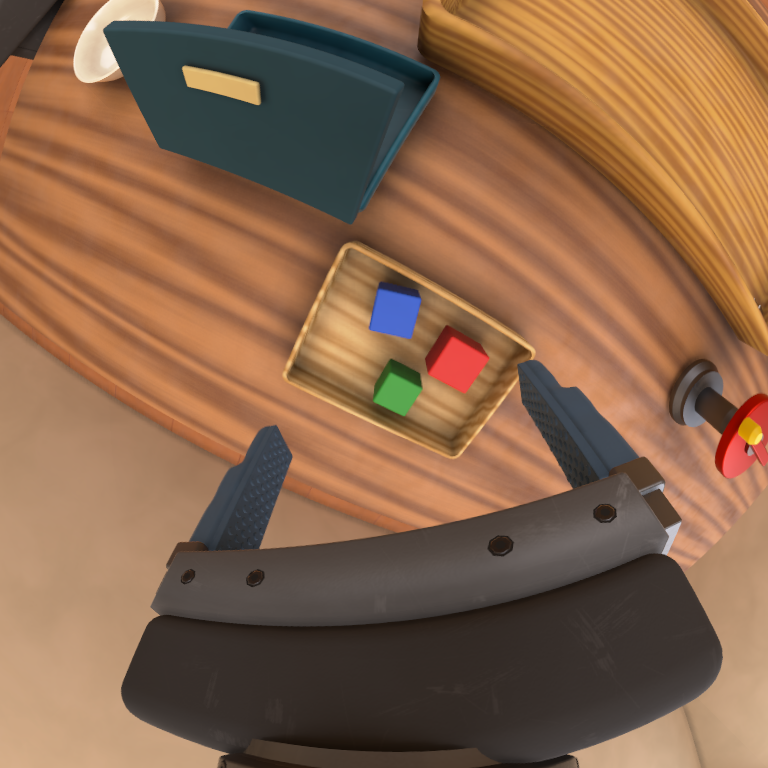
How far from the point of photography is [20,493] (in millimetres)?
647

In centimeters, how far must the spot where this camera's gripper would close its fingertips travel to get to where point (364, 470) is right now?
23.8

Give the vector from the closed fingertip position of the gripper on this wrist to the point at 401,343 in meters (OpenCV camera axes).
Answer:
(0.009, -0.049, 0.152)

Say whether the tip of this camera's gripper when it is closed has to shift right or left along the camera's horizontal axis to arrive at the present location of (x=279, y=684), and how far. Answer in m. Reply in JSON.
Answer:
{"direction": "left", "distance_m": 0.023}

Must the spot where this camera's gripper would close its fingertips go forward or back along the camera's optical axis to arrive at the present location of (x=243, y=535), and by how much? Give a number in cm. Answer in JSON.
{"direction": "back", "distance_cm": 4.7}

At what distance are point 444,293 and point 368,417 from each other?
0.125 metres

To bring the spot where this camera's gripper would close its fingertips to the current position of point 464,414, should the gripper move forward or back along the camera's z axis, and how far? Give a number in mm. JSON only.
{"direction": "forward", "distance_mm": 182}

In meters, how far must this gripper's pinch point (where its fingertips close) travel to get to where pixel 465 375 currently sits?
0.142

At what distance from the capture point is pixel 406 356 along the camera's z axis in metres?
0.311

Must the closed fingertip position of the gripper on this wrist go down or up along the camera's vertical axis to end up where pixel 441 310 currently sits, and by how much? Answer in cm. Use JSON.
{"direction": "up", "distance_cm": 7.6}

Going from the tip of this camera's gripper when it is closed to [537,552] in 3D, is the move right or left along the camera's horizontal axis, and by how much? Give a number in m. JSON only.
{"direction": "right", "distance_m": 0.021}

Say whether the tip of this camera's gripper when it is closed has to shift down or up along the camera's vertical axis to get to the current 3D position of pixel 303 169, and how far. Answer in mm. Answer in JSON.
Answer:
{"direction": "up", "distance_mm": 143}

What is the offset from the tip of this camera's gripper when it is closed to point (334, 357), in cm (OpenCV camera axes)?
(-5.1, -3.7, 15.9)

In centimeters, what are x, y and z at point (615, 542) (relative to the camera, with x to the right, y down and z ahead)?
(4.0, 2.7, 4.7)

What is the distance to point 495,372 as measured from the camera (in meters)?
0.315

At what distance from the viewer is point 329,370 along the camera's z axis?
31.9 cm

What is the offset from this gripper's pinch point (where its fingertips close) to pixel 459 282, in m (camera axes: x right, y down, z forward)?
(0.058, -0.100, 0.130)

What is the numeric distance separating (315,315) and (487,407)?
0.172 m

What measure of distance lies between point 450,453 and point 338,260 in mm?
201

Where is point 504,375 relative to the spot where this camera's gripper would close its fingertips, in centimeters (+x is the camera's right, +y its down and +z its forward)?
(10.3, -2.1, 15.1)
